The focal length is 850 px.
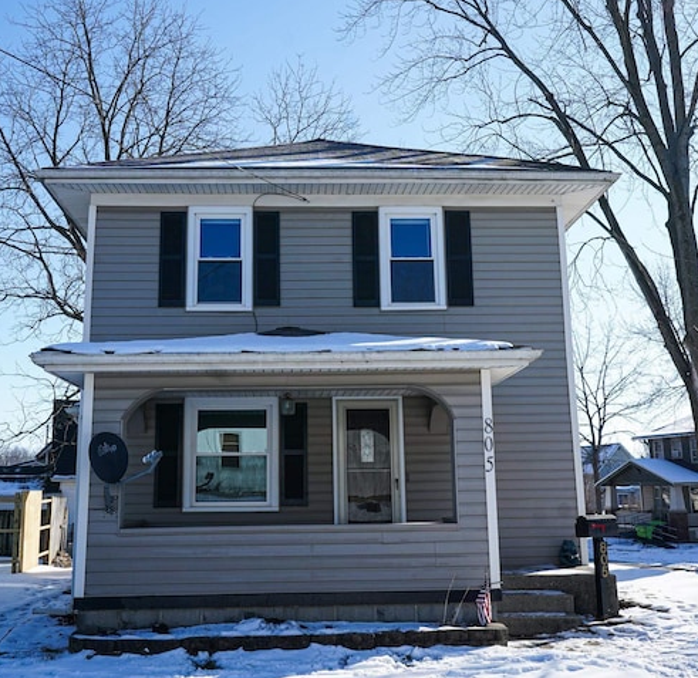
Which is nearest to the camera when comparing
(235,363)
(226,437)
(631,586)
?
(235,363)

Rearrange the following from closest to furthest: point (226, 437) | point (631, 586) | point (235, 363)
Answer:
point (235, 363) < point (226, 437) < point (631, 586)

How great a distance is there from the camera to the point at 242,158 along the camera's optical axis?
1226 cm

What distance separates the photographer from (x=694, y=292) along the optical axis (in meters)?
15.2

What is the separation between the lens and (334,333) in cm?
1092

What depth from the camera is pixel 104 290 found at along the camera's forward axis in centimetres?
1099

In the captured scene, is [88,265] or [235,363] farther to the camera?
[88,265]

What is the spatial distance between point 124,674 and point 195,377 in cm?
321

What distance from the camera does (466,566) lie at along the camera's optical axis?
905 cm

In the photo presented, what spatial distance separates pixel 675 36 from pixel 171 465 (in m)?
12.3

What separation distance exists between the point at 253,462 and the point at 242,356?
221 cm

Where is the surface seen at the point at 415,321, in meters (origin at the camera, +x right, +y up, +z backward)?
(0.88, 0.23, -11.18)

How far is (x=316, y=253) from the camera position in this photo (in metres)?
11.3

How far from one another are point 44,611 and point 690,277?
38.6 feet

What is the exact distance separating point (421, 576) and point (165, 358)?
353 cm

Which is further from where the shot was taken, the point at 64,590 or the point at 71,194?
the point at 64,590

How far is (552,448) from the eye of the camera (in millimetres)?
10871

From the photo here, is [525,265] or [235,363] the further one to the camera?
[525,265]

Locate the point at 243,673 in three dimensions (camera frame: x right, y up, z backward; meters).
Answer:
(-0.90, -2.84, -7.33)

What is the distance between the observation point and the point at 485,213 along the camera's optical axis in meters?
11.5

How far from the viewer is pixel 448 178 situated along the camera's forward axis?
11.0 metres

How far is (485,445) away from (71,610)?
17.6 feet

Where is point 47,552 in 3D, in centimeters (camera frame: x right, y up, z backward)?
(-669, -473, -1908)
